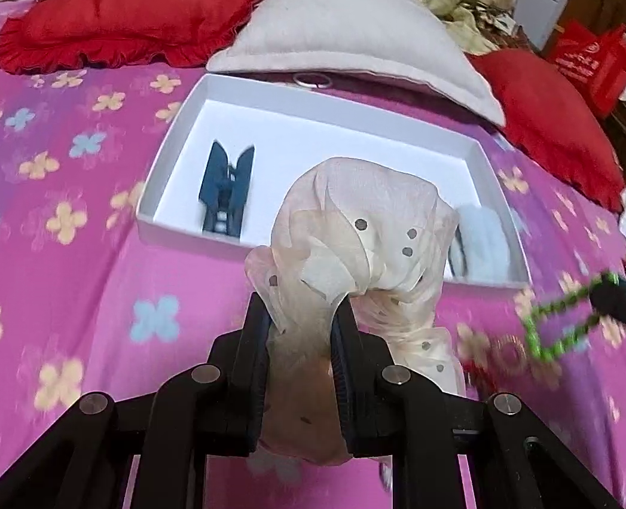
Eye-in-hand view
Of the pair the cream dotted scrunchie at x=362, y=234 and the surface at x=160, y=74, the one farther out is the surface at x=160, y=74.
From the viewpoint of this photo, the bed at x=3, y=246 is 221 mm away.
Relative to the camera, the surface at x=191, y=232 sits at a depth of 244 mm.
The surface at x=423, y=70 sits 435 mm from the camera.
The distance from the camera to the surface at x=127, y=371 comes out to 208 mm.
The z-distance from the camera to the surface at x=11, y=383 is 173 mm.
